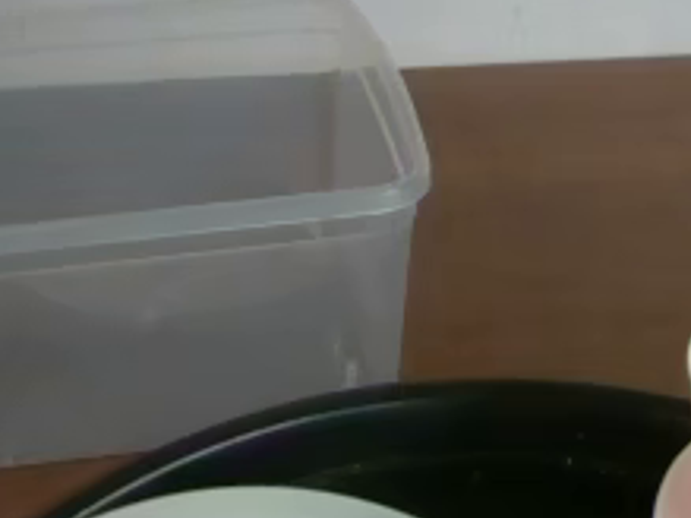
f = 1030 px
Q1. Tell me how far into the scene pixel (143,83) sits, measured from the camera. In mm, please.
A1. 448 mm

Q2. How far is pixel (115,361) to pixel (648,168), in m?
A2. 0.30 m

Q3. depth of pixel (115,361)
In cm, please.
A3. 32 cm

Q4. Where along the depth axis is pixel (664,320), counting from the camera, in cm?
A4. 40 cm

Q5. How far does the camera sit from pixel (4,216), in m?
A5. 0.47 m

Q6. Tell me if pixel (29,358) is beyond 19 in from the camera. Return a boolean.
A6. false

